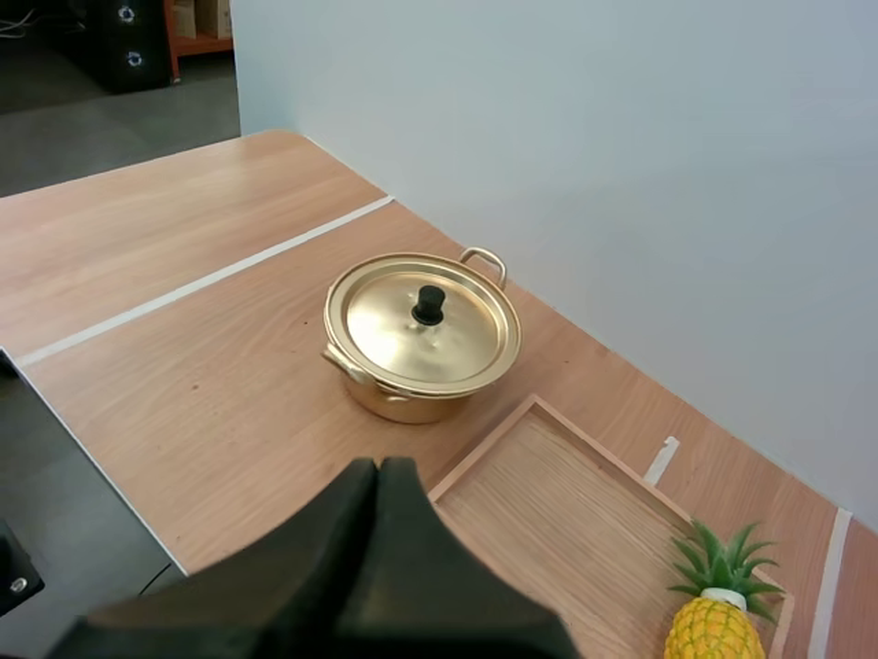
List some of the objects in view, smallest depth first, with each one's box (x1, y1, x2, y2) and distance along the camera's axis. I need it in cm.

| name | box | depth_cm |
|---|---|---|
| yellow toy pineapple | [664, 520, 782, 659] | 34.2 |
| wooden tray | [429, 397, 793, 659] | 43.1 |
| gold pot with lid | [322, 247, 521, 423] | 44.3 |
| orange shelf | [174, 33, 233, 56] | 217.8 |

